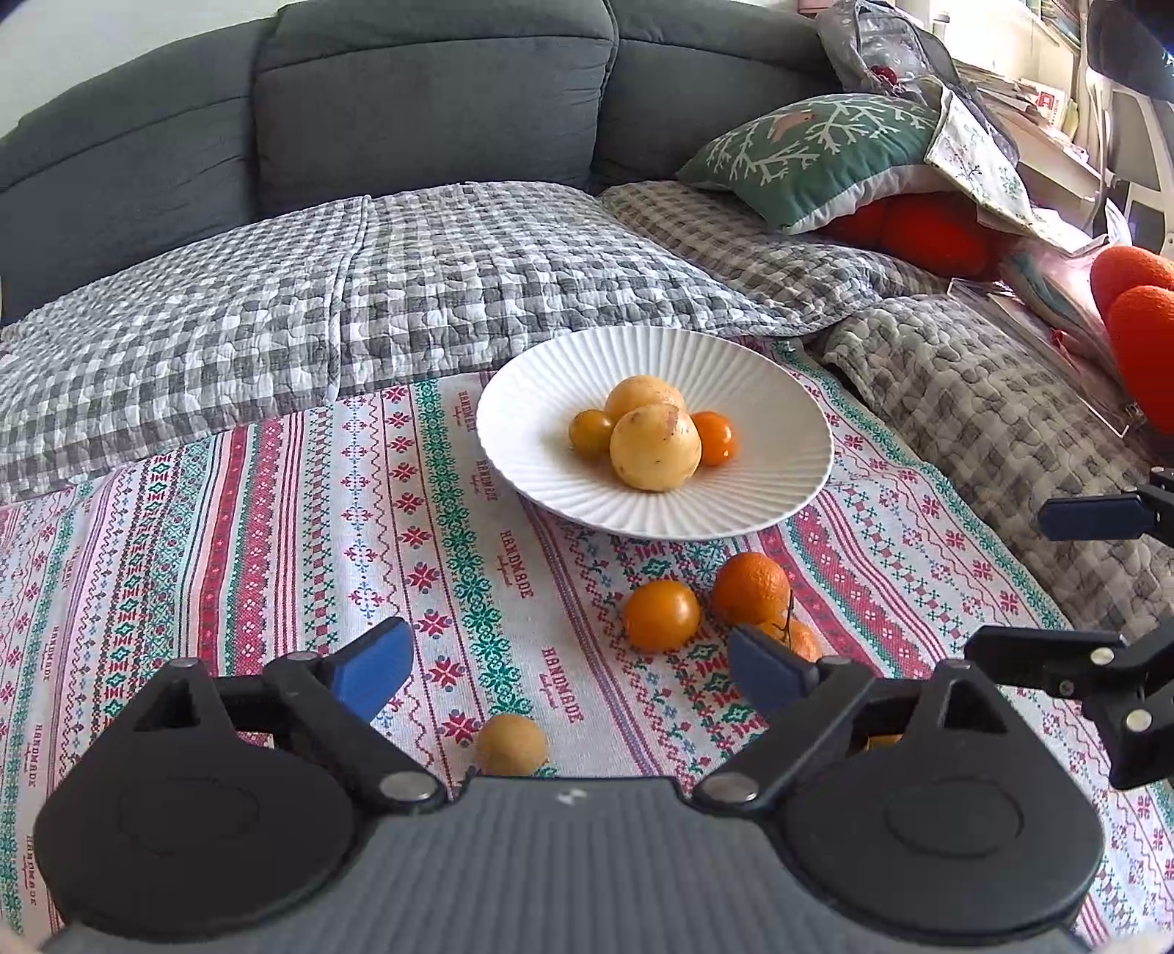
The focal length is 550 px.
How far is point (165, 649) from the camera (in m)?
0.23
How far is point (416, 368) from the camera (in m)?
0.39
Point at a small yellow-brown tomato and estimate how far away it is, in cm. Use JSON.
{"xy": [591, 432], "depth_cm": 31.3}
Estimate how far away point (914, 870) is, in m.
0.04
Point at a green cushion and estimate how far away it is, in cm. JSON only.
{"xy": [822, 153], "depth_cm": 45.6}
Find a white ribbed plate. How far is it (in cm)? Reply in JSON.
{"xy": [771, 439], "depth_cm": 32.6}
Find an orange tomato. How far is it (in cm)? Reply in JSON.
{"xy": [661, 616], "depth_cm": 23.8}
